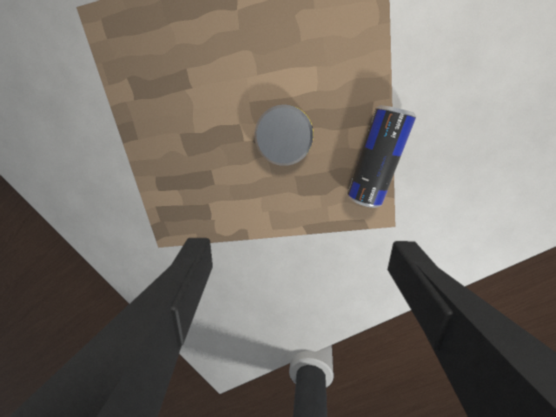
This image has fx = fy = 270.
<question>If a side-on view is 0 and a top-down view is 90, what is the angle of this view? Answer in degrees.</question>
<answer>Around 68 degrees</answer>
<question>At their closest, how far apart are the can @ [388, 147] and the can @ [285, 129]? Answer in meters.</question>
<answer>Around 0.07 metres</answer>
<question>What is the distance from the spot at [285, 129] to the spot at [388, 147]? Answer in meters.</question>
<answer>Around 0.14 metres</answer>
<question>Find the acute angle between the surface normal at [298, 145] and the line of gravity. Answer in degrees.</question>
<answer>Around 0 degrees</answer>
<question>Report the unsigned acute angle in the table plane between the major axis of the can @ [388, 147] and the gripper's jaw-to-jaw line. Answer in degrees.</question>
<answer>Around 78 degrees</answer>
